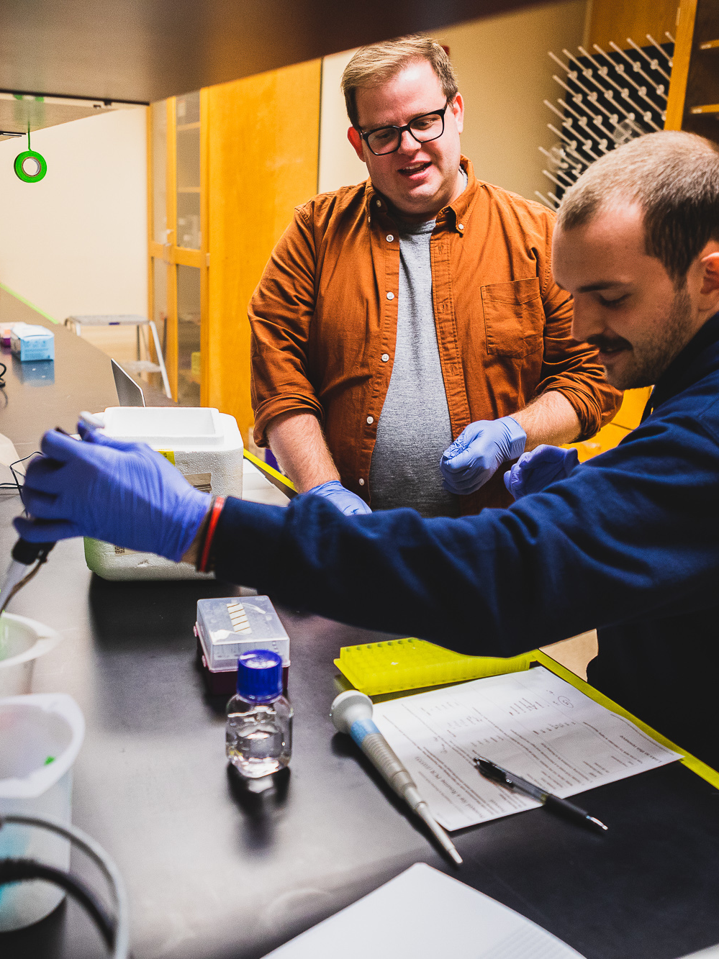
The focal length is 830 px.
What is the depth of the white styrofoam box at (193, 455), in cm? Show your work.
Edges: (163, 407), (163, 580)
Physical size parallel to the image plane ≈ 28.4 cm
Size in pixels = 580 − 407 = 173 px
Depth = focal length × physical size / size in pixels = 830 × 28.4 / 173 = 136.3 cm
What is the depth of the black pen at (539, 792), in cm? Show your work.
Edges: (474, 762), (606, 830)
Physical size parallel to the image plane ≈ 16.4 cm
Size in pixels = √((606 − 474)² + (830 − 762)²) = 148 px
Depth = focal length × physical size / size in pixels = 830 × 16.4 / 148 = 92.0 cm
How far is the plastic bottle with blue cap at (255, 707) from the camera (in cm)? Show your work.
Edges: (261, 649), (257, 780)
Physical size parallel to the image plane ≈ 14.9 cm
Size in pixels = √((261 − 257)² + (780 − 649)²) = 131 px
Depth = focal length × physical size / size in pixels = 830 × 14.9 / 131 = 94.4 cm
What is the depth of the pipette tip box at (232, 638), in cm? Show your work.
Edges: (232, 597), (232, 694)
Physical size parallel to the image plane ≈ 13.0 cm
Size in pixels = 694 − 597 = 97 px
Depth = focal length × physical size / size in pixels = 830 × 13.0 / 97 = 111.2 cm
